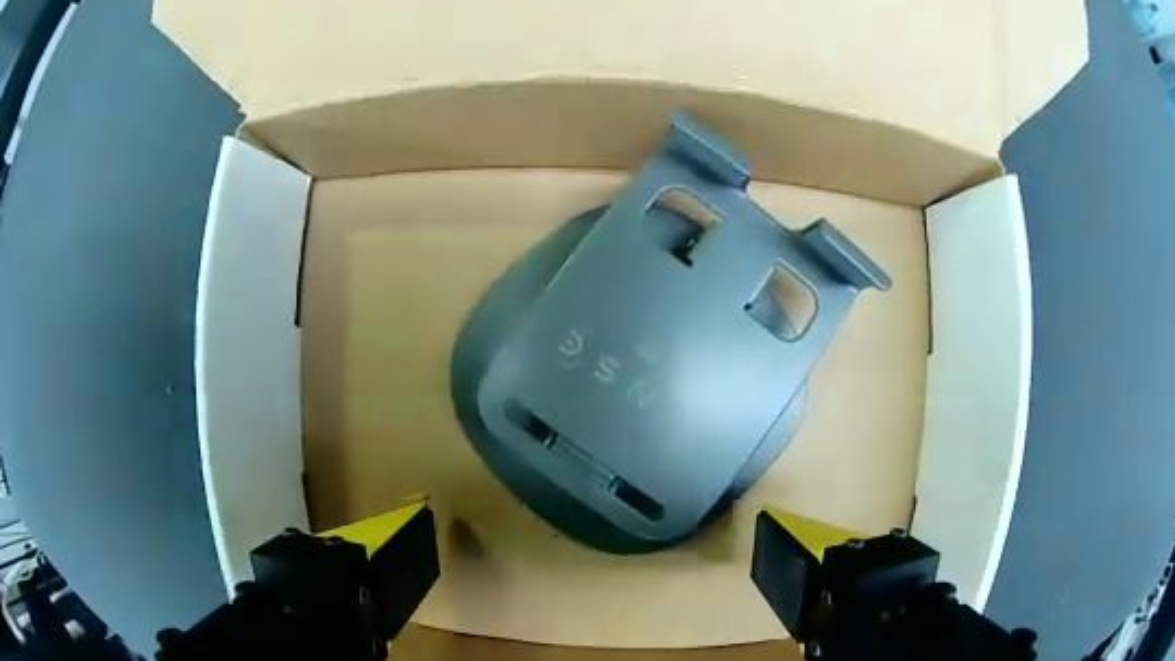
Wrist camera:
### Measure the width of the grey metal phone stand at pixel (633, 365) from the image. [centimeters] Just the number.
7.9

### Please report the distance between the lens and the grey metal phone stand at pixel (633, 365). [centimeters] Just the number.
9.2

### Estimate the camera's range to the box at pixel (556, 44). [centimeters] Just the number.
6.9

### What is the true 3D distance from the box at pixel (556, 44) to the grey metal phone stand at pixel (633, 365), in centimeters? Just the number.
6.3

